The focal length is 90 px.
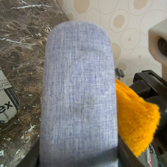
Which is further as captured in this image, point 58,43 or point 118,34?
point 118,34

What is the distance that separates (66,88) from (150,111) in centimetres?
7.4

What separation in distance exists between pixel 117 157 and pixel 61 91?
6.3 cm

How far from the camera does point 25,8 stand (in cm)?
31.9

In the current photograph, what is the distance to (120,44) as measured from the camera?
0.578m

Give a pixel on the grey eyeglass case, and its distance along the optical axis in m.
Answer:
(78, 86), 0.068 m

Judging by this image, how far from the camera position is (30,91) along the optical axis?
216 mm

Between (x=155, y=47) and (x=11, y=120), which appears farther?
(x=11, y=120)

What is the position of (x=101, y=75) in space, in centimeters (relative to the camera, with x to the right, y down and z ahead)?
(1.3, -0.6, 7.3)

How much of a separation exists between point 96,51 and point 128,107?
0.183ft

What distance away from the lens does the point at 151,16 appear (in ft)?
1.573

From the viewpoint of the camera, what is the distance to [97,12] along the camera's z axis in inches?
21.87

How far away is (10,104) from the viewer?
0.492 feet

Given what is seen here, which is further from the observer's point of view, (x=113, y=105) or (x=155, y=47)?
(x=155, y=47)

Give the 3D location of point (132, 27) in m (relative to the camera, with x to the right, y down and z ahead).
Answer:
(0.266, -0.287, 0.524)

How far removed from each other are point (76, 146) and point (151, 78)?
0.135 metres

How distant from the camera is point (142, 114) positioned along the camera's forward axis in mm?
83

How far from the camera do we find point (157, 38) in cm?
8.7
